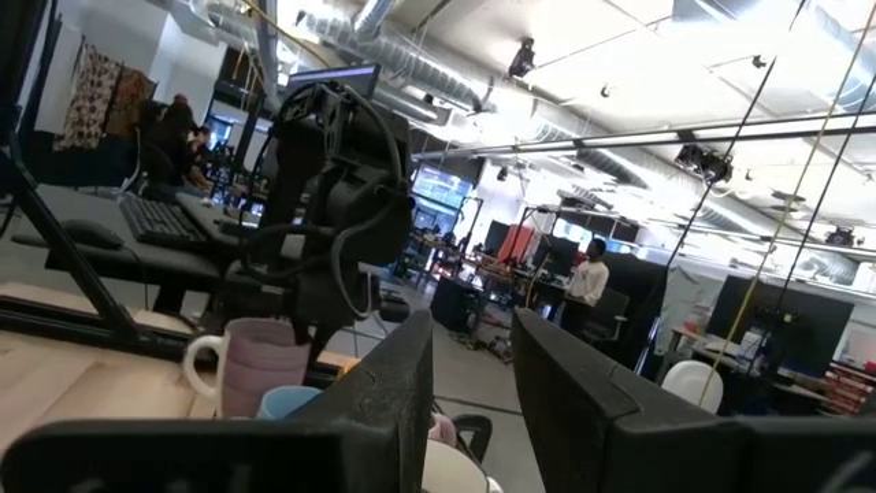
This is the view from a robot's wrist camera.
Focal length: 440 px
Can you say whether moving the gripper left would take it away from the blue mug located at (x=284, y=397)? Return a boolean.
false
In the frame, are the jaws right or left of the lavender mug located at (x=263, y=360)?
right
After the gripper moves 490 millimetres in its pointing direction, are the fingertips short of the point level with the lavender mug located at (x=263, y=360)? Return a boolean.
false
